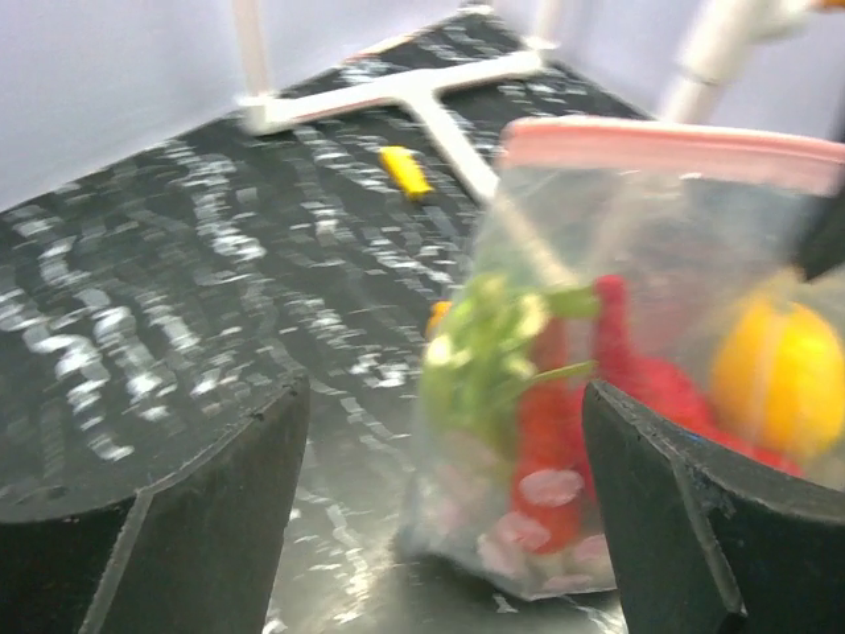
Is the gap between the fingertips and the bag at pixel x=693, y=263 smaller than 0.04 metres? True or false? false
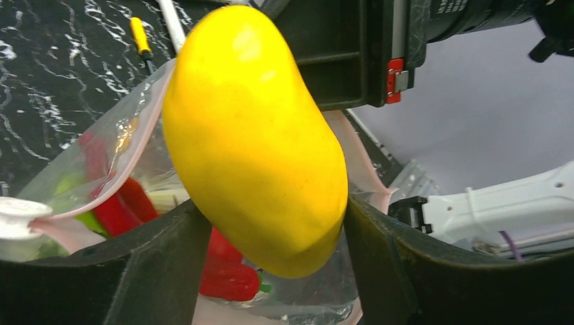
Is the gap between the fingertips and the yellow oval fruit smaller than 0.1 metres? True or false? true
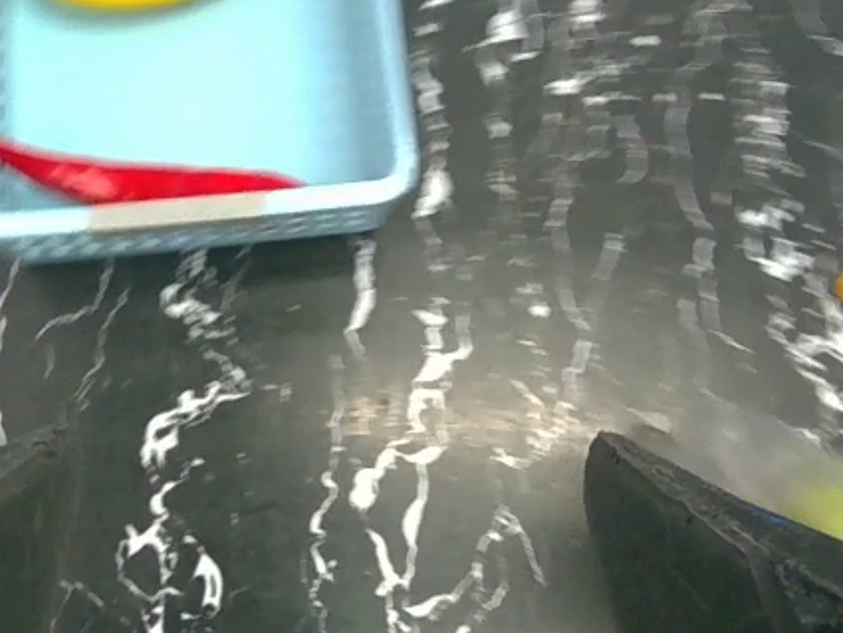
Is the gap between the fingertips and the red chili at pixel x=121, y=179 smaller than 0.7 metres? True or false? true
